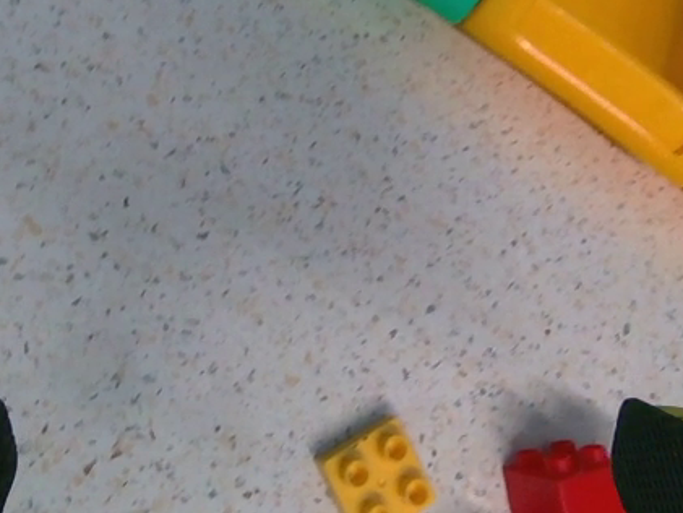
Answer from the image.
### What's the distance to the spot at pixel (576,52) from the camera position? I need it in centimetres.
roughly 24.4 cm

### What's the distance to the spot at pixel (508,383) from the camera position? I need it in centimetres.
roughly 25.6 cm

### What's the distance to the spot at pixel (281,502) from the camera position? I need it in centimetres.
roughly 21.6 cm

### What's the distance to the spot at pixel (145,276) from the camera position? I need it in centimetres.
roughly 21.1 cm

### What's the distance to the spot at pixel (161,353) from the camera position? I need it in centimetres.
roughly 20.9 cm

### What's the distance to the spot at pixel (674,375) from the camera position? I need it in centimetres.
roughly 28.7 cm

